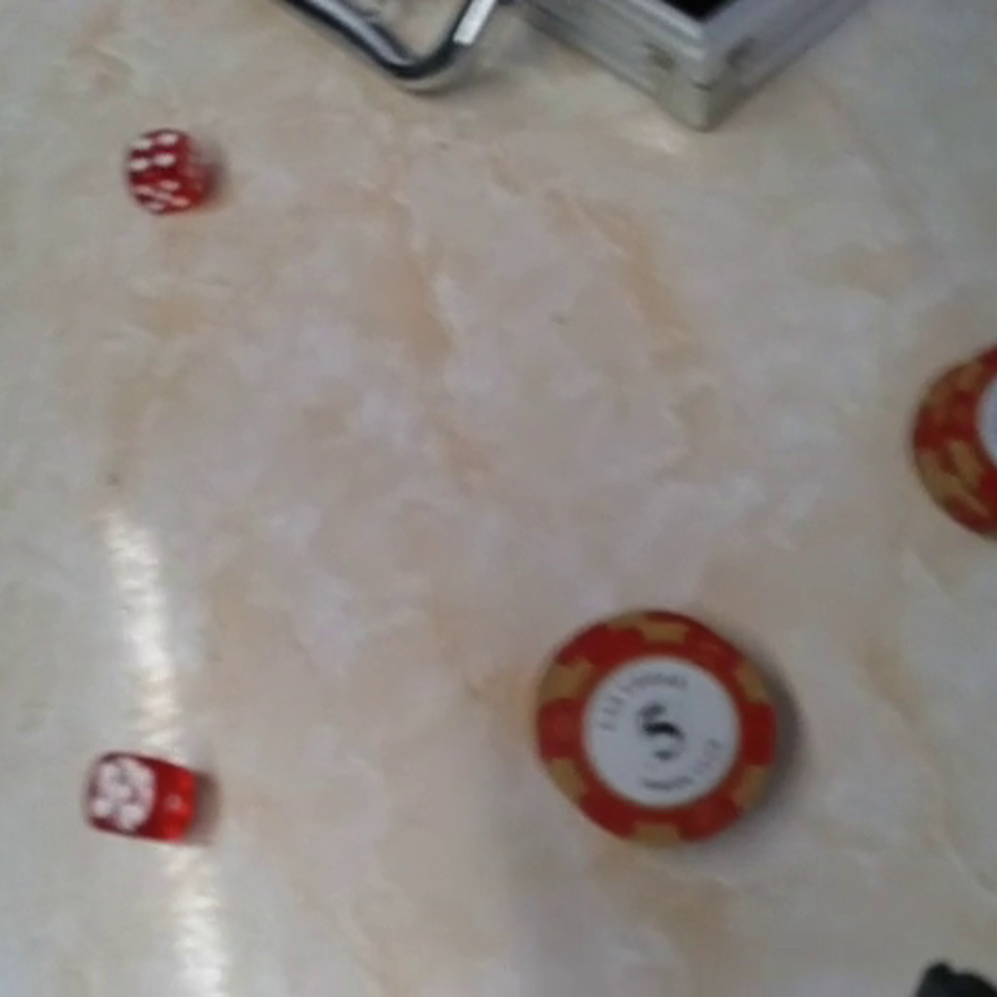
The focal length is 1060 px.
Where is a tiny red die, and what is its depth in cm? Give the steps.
Pixel: (171, 175)
Endpoints: (169, 129), (169, 212)
Size in pixels = 212 - 129 = 83 px
Physical size ≈ 2.1 cm
Distance = focal length * physical size / size in pixels = 1060 * 2.1 / 83 = 26.8 cm
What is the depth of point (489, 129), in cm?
25.6
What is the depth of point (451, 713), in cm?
20.4
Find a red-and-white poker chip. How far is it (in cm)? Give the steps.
Pixel: (655, 715)
Endpoints: (570, 641), (741, 813)
Size in pixels = sqrt((741 - 570)^2 + (813 - 641)^2) = 243 px
Physical size ≈ 4.4 cm
Distance = focal length * physical size / size in pixels = 1060 * 4.4 / 243 = 19.2 cm
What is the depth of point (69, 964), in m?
0.198
